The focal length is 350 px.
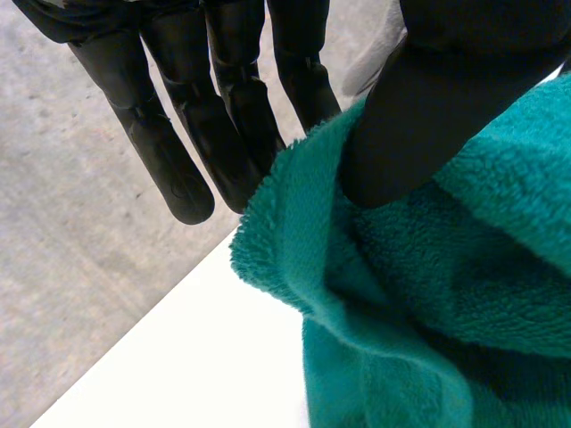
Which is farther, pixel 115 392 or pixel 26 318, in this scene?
pixel 26 318

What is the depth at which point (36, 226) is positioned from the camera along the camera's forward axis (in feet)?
1.752

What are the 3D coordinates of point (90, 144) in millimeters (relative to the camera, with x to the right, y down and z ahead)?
(-327, -121, 581)

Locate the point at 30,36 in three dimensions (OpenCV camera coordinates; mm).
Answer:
(-399, -283, 543)

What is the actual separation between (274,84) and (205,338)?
0.591 m

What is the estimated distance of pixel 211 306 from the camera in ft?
1.541

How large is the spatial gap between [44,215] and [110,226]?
95 millimetres

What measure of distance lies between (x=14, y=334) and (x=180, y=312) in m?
0.248

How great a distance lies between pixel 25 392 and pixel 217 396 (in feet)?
1.323

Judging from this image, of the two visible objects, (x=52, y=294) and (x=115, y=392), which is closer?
(x=115, y=392)

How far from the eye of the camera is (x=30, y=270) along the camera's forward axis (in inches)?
20.78

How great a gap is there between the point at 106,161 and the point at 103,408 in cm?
38.0

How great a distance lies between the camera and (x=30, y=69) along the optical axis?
540 mm

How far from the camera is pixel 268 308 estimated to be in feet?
1.216

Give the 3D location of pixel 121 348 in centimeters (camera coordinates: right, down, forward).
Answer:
(-26.0, 20.7, 54.8)

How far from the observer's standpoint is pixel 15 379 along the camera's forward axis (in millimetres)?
512

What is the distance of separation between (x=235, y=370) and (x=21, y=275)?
0.408m

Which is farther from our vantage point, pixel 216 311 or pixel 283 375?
pixel 216 311

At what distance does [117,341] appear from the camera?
0.587 m

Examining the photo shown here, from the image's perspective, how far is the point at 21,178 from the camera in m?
0.527

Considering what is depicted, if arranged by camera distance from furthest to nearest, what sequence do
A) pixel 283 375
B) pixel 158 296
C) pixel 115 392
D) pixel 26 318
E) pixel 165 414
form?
1. pixel 158 296
2. pixel 26 318
3. pixel 115 392
4. pixel 165 414
5. pixel 283 375

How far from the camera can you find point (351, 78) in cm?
57.2

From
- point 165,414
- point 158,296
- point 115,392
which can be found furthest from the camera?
point 158,296
